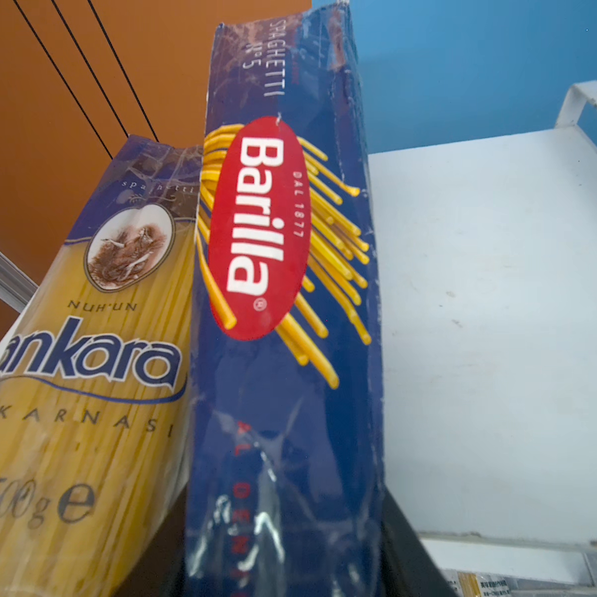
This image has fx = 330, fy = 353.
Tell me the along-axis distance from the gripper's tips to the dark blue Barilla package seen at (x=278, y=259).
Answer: 1.2 centimeters.
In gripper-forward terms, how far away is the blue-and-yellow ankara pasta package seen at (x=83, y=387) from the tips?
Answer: 2.8 centimeters.
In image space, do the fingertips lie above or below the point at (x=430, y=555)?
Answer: Above.
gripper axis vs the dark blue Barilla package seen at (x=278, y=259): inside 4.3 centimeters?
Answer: No.
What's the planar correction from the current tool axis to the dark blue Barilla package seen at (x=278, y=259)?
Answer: 0.4 centimeters left, then 5.8 centimeters up.
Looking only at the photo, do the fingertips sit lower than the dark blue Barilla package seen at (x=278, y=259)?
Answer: Yes.
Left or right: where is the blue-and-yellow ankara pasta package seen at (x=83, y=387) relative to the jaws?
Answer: Left.
